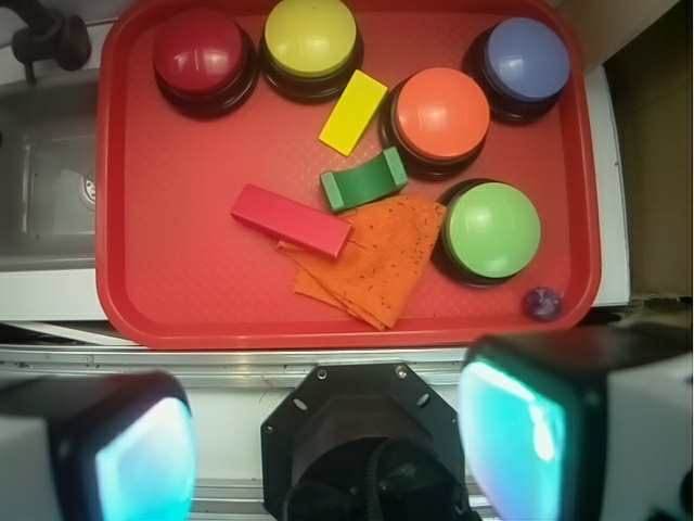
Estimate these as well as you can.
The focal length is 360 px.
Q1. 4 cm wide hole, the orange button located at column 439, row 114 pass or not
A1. no

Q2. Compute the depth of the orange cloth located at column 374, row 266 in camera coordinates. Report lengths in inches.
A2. 10.6 in

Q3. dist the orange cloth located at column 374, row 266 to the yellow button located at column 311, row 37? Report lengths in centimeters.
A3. 17.5 cm

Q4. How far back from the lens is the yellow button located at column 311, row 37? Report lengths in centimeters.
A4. 25.6 cm

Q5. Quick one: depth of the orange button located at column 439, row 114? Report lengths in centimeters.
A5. 25.6 cm

